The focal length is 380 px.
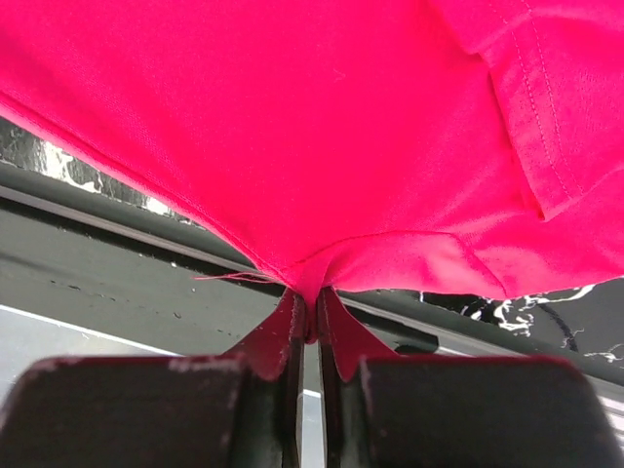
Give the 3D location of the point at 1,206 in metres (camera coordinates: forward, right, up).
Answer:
(0.262, -0.219, 0.022)

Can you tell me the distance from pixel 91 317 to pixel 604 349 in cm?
43.4

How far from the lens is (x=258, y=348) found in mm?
83

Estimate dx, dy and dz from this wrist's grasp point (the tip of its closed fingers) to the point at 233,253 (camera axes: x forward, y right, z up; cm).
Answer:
(12.6, -5.7, 0.9)

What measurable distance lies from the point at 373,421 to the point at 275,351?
53 millimetres

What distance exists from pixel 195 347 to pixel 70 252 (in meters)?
0.133

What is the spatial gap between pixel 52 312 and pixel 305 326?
1.094 feet

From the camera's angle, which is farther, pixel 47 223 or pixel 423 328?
pixel 423 328

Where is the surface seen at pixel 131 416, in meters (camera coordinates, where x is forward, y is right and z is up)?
(0.031, -0.015, -0.015)

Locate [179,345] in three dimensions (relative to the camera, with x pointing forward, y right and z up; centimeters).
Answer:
(34.9, -12.5, -9.9)

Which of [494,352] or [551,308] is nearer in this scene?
[551,308]

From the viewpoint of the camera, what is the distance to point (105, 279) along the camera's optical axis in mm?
301

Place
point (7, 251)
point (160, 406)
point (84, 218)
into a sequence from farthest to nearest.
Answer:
1. point (7, 251)
2. point (84, 218)
3. point (160, 406)

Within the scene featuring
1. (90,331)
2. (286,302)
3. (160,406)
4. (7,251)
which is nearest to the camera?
(160,406)

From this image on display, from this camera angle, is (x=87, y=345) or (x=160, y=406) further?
(x=87, y=345)

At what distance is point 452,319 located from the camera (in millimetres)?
299

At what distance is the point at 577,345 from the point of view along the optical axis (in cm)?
30.6

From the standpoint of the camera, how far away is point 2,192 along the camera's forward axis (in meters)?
0.257

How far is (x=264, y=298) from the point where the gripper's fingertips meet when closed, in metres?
0.159

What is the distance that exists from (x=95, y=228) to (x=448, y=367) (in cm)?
29.2

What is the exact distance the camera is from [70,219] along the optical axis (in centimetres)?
26.7

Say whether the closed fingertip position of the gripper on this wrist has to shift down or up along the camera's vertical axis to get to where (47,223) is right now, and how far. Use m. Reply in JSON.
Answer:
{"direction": "up", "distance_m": 0.030}

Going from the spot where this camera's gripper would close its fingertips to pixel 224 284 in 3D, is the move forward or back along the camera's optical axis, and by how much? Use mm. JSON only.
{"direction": "forward", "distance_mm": 145}

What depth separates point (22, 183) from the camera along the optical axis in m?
0.250

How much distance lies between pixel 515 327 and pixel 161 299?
0.932 ft

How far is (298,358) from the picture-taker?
7.6cm

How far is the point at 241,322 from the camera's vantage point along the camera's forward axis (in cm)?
32.0
